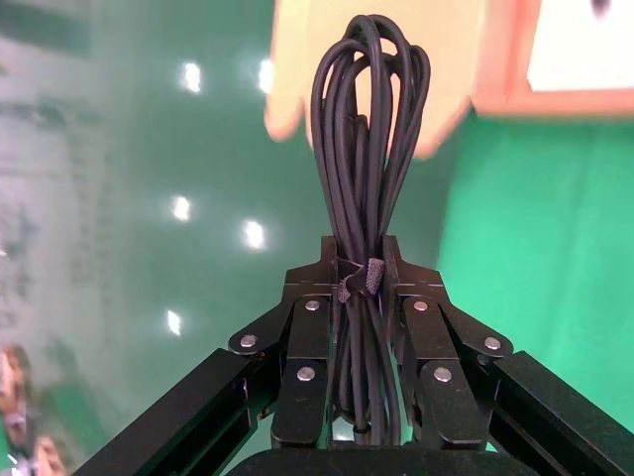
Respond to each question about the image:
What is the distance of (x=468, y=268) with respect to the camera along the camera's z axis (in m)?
0.380

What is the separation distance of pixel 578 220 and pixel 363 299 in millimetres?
245

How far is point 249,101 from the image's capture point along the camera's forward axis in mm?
590

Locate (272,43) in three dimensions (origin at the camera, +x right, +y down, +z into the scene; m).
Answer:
(-0.054, -0.243, 0.542)

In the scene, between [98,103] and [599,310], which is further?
[98,103]

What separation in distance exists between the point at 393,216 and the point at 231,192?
287 mm

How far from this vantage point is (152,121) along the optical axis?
799mm

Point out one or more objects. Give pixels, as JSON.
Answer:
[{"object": "data cable", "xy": [365, 188]}]

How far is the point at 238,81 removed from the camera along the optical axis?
1.977 feet

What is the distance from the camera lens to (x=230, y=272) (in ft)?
2.132

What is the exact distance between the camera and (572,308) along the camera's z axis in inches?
12.71

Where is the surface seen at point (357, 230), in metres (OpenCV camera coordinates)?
(0.015, -0.003, 0.158)

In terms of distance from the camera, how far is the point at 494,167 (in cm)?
35.9

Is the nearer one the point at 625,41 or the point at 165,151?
the point at 625,41

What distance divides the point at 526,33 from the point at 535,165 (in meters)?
0.104

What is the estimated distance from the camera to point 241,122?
1.986ft

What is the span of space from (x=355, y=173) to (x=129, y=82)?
846 millimetres

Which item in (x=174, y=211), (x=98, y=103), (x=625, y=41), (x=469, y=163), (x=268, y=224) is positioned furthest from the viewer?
(x=98, y=103)
